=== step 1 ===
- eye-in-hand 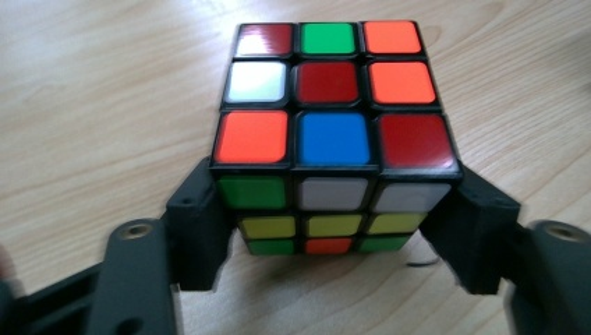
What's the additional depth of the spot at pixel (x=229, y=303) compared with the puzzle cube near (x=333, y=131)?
approximately 35 mm
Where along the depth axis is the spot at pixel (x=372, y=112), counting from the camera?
approximately 72 mm
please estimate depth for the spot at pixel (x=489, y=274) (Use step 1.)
approximately 70 mm
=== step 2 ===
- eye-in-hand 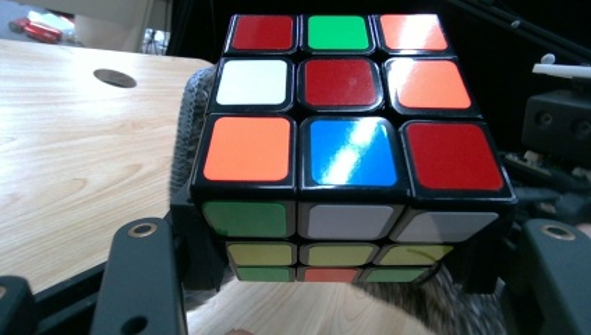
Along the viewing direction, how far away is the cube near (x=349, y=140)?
approximately 68 mm
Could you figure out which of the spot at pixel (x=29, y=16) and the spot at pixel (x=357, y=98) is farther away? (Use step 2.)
the spot at pixel (x=29, y=16)
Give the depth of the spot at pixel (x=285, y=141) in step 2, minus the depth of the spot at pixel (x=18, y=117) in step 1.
-86 mm
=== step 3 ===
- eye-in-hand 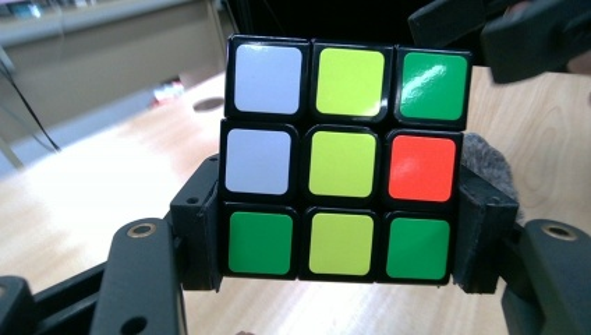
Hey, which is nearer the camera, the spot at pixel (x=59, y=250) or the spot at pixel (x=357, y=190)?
the spot at pixel (x=357, y=190)
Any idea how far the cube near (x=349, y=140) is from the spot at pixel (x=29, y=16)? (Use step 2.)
approximately 2298 mm
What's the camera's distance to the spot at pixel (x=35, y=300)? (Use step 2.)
approximately 59 mm
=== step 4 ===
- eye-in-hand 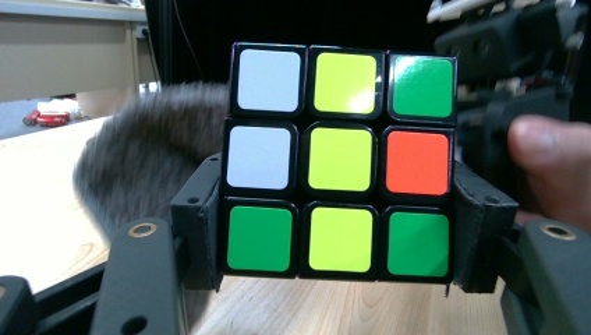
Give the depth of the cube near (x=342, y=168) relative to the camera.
approximately 83 mm
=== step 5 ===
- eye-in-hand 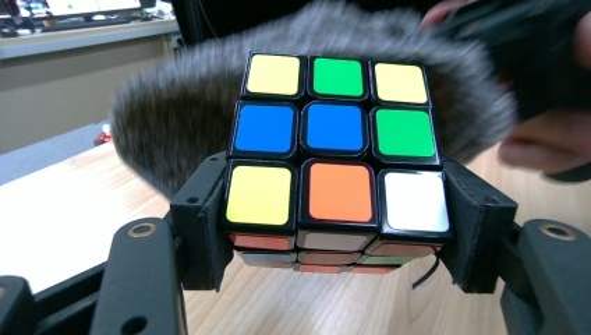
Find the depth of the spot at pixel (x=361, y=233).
approximately 80 mm
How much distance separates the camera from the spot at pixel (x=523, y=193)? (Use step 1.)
approximately 119 mm
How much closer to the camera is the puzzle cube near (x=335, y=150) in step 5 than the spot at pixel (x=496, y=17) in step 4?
58 mm
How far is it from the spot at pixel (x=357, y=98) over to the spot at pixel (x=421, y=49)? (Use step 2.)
approximately 26 mm
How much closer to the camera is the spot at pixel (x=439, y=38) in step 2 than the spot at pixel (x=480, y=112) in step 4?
59 mm
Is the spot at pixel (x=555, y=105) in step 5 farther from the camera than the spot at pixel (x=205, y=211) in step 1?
yes
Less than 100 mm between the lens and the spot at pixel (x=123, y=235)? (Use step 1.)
yes
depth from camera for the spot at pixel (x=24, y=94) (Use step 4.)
approximately 1279 mm
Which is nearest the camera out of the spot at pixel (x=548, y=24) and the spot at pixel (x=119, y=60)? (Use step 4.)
the spot at pixel (x=548, y=24)
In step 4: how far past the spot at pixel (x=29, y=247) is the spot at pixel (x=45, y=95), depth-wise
approximately 1111 mm
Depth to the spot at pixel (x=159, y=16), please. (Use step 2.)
approximately 1650 mm
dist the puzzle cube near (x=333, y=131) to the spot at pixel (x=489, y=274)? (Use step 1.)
approximately 50 mm
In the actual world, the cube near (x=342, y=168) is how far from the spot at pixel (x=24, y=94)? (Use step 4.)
approximately 1698 mm
